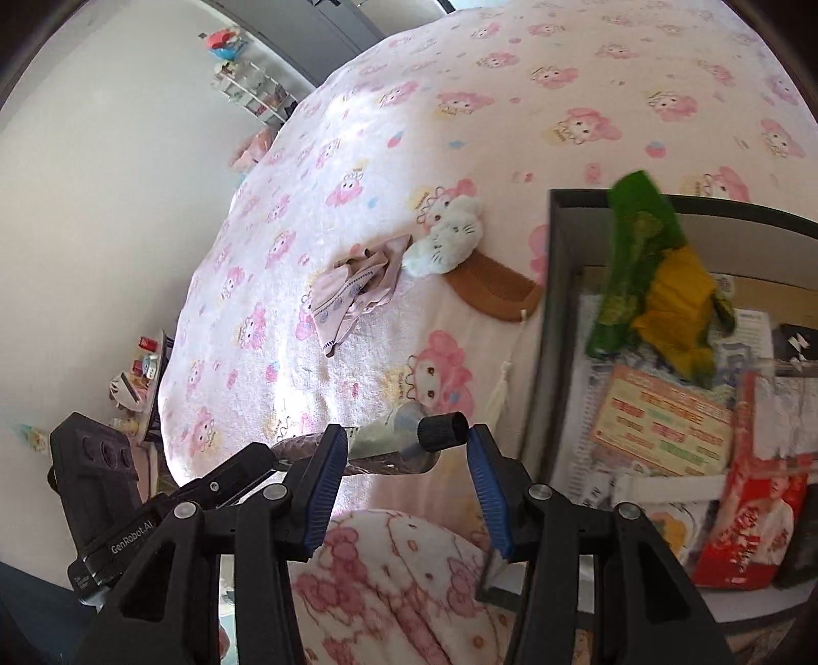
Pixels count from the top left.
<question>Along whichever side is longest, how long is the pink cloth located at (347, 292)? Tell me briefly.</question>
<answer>around 161 mm</answer>
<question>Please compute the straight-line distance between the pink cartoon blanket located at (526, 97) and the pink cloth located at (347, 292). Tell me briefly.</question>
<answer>Looks like 388 mm.</answer>
